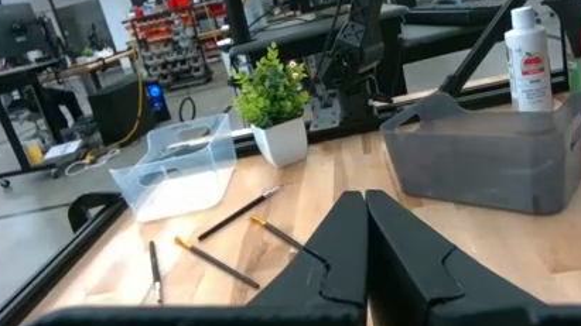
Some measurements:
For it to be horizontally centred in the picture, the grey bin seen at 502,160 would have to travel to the left.
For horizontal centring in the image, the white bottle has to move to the left.
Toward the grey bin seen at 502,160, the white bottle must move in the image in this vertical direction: down.
